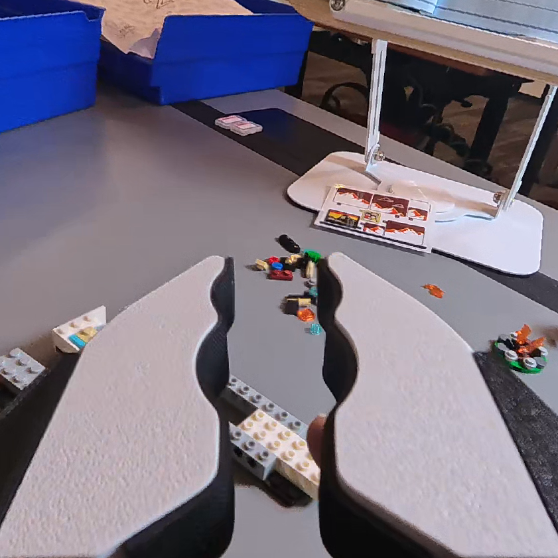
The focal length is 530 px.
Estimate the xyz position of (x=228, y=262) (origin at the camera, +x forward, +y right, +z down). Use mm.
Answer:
(135, -12, -4)

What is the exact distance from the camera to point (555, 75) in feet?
1.22

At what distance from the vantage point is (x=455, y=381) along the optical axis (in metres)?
0.09

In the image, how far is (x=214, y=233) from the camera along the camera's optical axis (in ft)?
1.37

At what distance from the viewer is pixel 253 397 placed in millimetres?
259

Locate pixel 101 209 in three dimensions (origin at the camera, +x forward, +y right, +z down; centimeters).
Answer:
(42.3, -13.9, -5.3)

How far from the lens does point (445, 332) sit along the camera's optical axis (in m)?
0.10

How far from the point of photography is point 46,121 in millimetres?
563

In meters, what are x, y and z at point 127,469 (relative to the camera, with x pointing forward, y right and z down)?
(0.072, -0.021, 0.026)

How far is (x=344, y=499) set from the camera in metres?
0.07

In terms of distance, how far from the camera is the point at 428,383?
0.287 ft

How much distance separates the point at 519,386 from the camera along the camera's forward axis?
8.7cm
